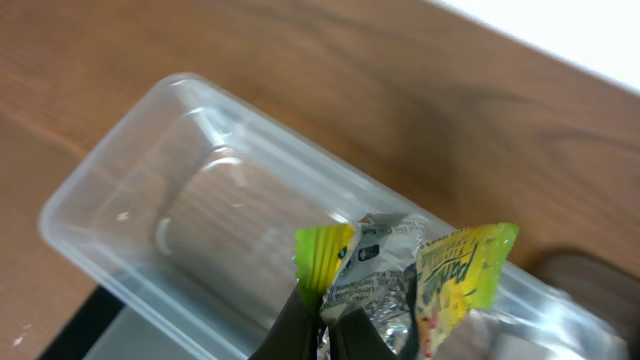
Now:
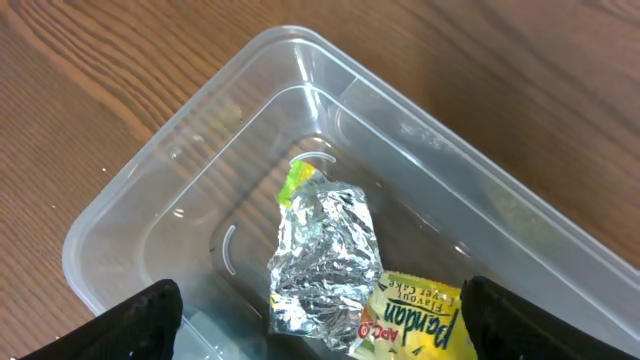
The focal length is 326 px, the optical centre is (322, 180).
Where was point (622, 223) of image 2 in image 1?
[441, 180]
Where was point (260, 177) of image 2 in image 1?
[184, 181]
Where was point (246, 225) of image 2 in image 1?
[178, 219]
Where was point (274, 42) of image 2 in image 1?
[170, 84]
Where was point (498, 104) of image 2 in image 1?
[353, 111]
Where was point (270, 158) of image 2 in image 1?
[189, 166]
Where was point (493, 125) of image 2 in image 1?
[350, 125]
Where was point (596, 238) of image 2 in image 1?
[425, 193]
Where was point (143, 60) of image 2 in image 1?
[86, 107]
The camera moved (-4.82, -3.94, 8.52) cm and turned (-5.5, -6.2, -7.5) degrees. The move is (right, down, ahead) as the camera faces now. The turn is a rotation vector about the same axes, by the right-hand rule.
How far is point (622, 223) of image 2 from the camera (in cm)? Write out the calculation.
Match in image 1: (441, 180)
Lens distortion: small
Corrected for the turn = (441, 180) rotated by (5.5, 6.2, 7.5) degrees = (484, 167)
Shift in x = 484 - 622 = -138 px
Pixels from centre = 484 - 322 = 162 px
Depth = (focal length · move right - pixels from centre · move ahead) / shift = (326 · (-4.82) - 162 · 8.52) / (-138) = (-1571.32 - 1380.24) / (-138) = -2951.56 / (-138) = 21.4 cm
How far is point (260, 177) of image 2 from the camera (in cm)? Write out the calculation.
Match in image 1: (184, 181)
Lens distortion: small
Corrected for the turn = (184, 181) rotated by (5.5, 6.2, 7.5) degrees = (226, 135)
Shift in y = 135 - 177 = -42 px
Pixels from centre = 135 - 180 = -45 px
Depth = (focal length · move down - pixels from centre · move ahead) / shift = (326 · (-3.94) - (-45) · 8.52) / (-42) = (-1284.44 - (-383.4)) / (-42) = -901.04 / (-42) = 21.5 cm
